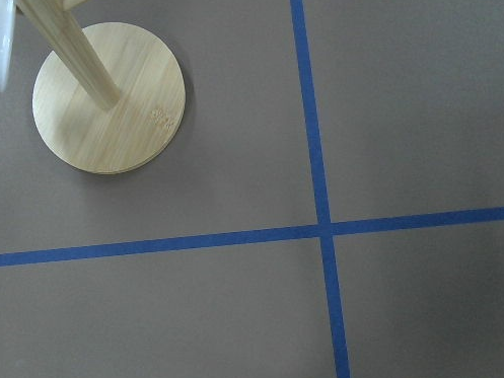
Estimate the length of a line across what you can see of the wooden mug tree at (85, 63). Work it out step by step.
True span ≈ 10.6 cm
Edge pixels: (37, 77), (161, 42)
Span in pixels = √((161 - 37)² + (77 - 42)²) = 129 px
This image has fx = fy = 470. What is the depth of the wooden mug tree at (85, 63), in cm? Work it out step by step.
Depth = focal length × true span / span in pixels = 470 × 10.6 / 129 = 38.6 cm
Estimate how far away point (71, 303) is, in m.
0.376
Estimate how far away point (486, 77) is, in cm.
36.5
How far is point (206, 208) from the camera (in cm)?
37.4
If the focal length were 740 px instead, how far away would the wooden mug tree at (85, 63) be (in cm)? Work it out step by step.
Depth = focal length × true span / span in pixels = 740 × 10.6 / 129 = 60.8 cm
